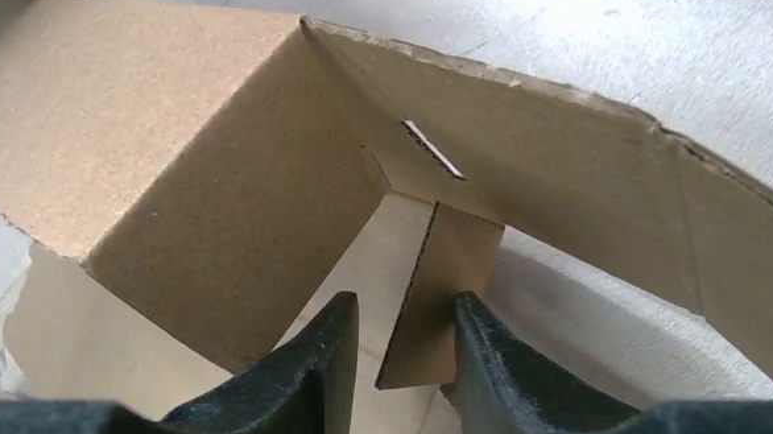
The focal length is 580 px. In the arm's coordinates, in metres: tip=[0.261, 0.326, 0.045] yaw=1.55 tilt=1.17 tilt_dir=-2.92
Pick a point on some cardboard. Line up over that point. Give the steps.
Cardboard: pixel (187, 136)
Going straight down, the gripper lands at: (457, 313)
Offset right in the picture ≈ -0.005 m
Offset up in the picture ≈ 0.023 m
Picture right, in the arm's axes = (cos(yaw), sin(yaw)) = (cos(1.55), sin(1.55)) = (0.021, 1.000)
Picture up, in the arm's axes = (-sin(yaw), cos(yaw)) = (-1.000, 0.021)
Move = offset right × picture right + offset up × picture up = -0.005 × (0.021, 1.000) + 0.023 × (-1.000, 0.021) = (-0.023, -0.005) m
Target = tip + move = (0.261, 0.326) + (-0.023, -0.005) = (0.238, 0.321) m
Distance to move = √((-0.023)² + (-0.005)²) = 0.024 m
Lined up to begin with (within 0.02 m)? 0.024 ≥ 0.02, so no
